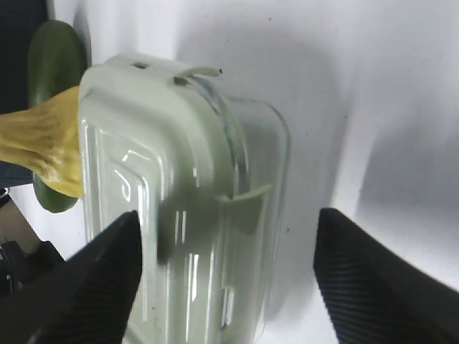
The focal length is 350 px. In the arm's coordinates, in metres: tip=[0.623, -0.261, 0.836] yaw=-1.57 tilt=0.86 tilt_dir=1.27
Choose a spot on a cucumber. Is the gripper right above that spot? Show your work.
Cucumber: at (58, 64)
Where the gripper would land: (227, 232)
Offset right in the picture ≈ -0.209 m
Offset up in the picture ≈ 0.065 m
Picture right, in the arm's axes = (cos(yaw), sin(yaw)) = (cos(-1.57), sin(-1.57)) = (0.001, -1.000)
Picture up, in the arm's axes = (-sin(yaw), cos(yaw)) = (1.000, 0.001)
Move = offset right × picture right + offset up × picture up = -0.209 × (0.001, -1.000) + 0.065 × (1.000, 0.001) = (0.065, 0.209) m
New position = tip + move = (0.623, -0.261) + (0.065, 0.209) = (0.688, -0.052) m
Distance to move = √(0.065² + 0.209²) = 0.219 m
Lined up (within 0.02 m)? 0.219 ≥ 0.02, so no
